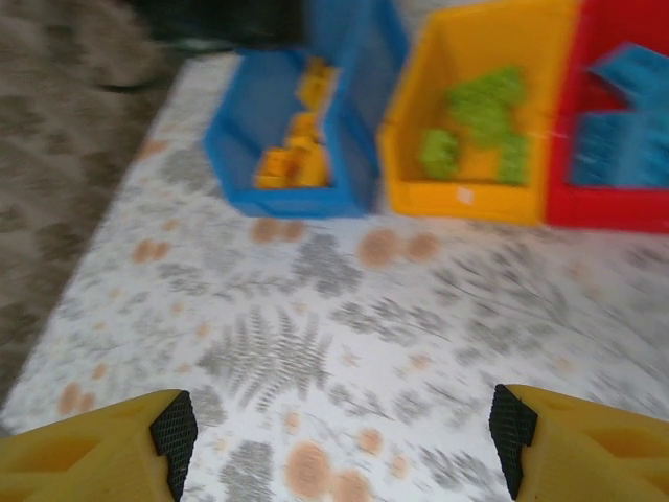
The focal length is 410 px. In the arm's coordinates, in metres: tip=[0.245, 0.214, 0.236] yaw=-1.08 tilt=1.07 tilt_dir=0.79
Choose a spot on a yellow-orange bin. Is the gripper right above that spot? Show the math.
Yellow-orange bin: pixel (467, 42)
Spot straight below the gripper: (509, 465)
Offset right in the image ≈ 0.050 m (measured parallel to the ground, though from here the point appears left of the landing spot)
Offset up in the image ≈ 0.331 m
Image right, in the arm's axes = (cos(yaw), sin(yaw)) = (cos(-1.08), sin(-1.08)) = (0.471, -0.882)
Image up, in the arm's axes = (-sin(yaw), cos(yaw)) = (0.882, 0.471)
Move = offset right × image right + offset up × image up = 0.050 × (0.471, -0.882) + 0.331 × (0.882, 0.471) = (0.315, 0.112) m
Target = tip + move = (0.245, 0.214) + (0.315, 0.112) = (0.560, 0.326) m
Distance to move = √(0.315² + 0.112²) = 0.334 m
Lined up (within 0.02 m)? 0.334 ≥ 0.02, so no
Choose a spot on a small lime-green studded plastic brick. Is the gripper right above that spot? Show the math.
Small lime-green studded plastic brick: pixel (437, 156)
Spot straight below the gripper: (509, 465)
Offset right in the image ≈ 0.000 m
Offset up in the image ≈ 0.230 m
Image right, in the arm's axes = (cos(yaw), sin(yaw)) = (cos(-1.08), sin(-1.08)) = (0.471, -0.882)
Image up, in the arm's axes = (-sin(yaw), cos(yaw)) = (0.882, 0.471)
Move = offset right × image right + offset up × image up = 0.000 × (0.471, -0.882) + 0.230 × (0.882, 0.471) = (0.203, 0.108) m
Target = tip + move = (0.245, 0.214) + (0.203, 0.108) = (0.448, 0.322) m
Distance to move = √(0.203² + 0.108²) = 0.230 m
Lined up (within 0.02 m)? 0.230 ≥ 0.02, so no
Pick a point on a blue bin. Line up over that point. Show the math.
Blue bin: pixel (359, 36)
Spot straight below the gripper: (509, 465)
Offset right in the image ≈ -0.027 m
Offset up in the image ≈ 0.309 m
Image right, in the arm's axes = (cos(yaw), sin(yaw)) = (cos(-1.08), sin(-1.08)) = (0.471, -0.882)
Image up, in the arm's axes = (-sin(yaw), cos(yaw)) = (0.882, 0.471)
Move = offset right × image right + offset up × image up = -0.027 × (0.471, -0.882) + 0.309 × (0.882, 0.471) = (0.260, 0.169) m
Target = tip + move = (0.245, 0.214) + (0.260, 0.169) = (0.505, 0.383) m
Distance to move = √(0.260² + 0.169²) = 0.310 m
Lined up before the move (within 0.02 m)? 0.310 ≥ 0.02, so no
